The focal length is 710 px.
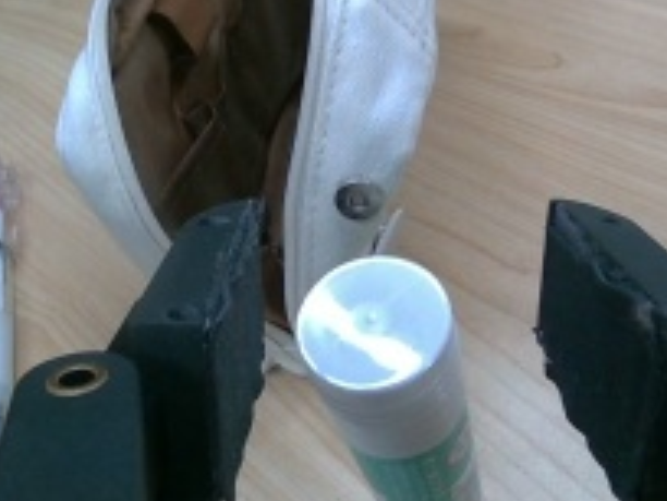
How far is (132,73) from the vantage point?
7.11 inches

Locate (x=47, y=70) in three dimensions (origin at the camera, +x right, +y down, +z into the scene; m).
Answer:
(-0.149, -0.094, 0.369)

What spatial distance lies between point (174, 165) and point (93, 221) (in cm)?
11.1

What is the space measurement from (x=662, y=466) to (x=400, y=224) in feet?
0.592

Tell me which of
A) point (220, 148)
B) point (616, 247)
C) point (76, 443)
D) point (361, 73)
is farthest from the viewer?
point (220, 148)

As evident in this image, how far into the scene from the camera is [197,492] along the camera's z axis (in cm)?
7.8

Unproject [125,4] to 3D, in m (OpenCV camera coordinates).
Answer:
(-0.055, -0.065, 0.186)

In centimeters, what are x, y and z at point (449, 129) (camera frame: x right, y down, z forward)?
(4.5, -4.7, 27.5)

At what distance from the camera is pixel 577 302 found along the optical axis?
85 millimetres

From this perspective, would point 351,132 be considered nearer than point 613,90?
Yes

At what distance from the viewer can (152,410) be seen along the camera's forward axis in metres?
0.074

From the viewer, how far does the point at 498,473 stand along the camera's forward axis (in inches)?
7.52

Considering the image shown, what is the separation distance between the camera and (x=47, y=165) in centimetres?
31.7

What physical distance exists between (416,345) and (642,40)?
23.0 cm

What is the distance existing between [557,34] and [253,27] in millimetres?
129

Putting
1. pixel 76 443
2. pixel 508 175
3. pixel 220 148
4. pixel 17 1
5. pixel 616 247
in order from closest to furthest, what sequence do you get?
1. pixel 76 443
2. pixel 616 247
3. pixel 220 148
4. pixel 508 175
5. pixel 17 1

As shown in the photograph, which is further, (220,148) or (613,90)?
(613,90)

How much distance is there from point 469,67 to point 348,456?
172 mm

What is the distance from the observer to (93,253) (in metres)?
0.277

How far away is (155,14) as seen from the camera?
7.69 inches

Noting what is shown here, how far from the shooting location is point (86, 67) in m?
0.170

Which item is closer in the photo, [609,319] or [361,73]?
[609,319]

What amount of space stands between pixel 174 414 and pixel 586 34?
0.270 meters
